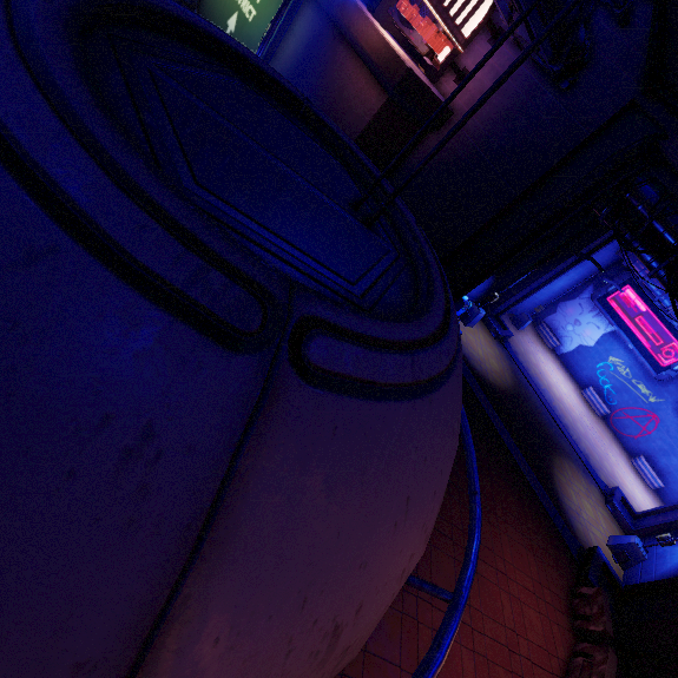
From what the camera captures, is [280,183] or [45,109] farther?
[280,183]

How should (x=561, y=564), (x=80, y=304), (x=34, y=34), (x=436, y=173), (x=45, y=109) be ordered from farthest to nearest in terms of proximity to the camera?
(x=436, y=173) → (x=561, y=564) → (x=34, y=34) → (x=45, y=109) → (x=80, y=304)

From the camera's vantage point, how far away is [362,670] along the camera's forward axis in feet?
20.4

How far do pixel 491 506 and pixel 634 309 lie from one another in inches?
930

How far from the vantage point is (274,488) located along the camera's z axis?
173 cm

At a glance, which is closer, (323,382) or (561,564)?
(323,382)

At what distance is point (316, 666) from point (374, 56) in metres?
16.3

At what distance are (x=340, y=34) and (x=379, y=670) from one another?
1949cm

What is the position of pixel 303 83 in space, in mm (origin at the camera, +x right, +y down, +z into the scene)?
(-1520, -10758, 16259)

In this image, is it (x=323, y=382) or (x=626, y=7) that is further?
(x=626, y=7)

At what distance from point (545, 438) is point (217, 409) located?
2041 cm

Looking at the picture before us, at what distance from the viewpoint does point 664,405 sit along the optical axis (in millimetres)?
27098

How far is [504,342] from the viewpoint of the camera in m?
22.6

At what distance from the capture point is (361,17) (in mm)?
13836

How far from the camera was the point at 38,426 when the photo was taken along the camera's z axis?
51.8 inches

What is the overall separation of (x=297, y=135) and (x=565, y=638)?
14.1m

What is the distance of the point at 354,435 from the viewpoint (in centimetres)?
201

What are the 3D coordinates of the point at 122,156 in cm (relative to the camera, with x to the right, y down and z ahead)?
(-96, -81, 168)

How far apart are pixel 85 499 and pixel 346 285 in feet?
6.30

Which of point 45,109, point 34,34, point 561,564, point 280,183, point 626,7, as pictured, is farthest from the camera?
point 561,564

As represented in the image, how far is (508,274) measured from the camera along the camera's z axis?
20.6 meters

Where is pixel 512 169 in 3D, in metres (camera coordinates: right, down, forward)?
(6.11, -5.98, 13.75)

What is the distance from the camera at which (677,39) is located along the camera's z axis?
933 cm
